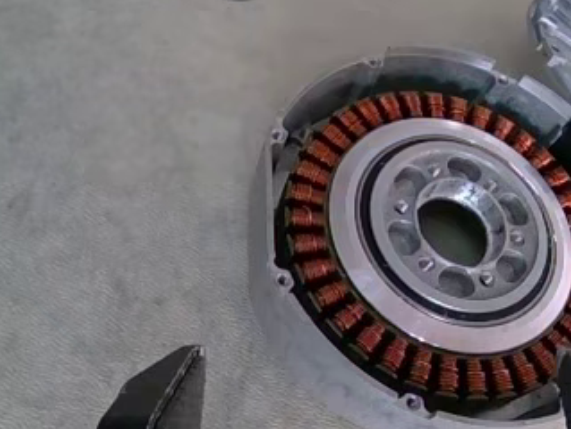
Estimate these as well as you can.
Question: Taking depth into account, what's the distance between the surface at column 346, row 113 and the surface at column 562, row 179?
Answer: roughly 59 millimetres

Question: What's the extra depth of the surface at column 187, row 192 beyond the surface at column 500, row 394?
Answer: roughly 32 millimetres

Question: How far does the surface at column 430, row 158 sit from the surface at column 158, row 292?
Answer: roughly 73 millimetres

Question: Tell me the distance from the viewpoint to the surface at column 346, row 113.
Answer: roughly 172 millimetres

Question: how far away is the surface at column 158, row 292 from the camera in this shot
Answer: roughly 166 millimetres

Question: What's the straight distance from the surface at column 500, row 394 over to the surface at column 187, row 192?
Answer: roughly 90 millimetres

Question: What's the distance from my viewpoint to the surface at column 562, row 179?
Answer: roughly 178 millimetres

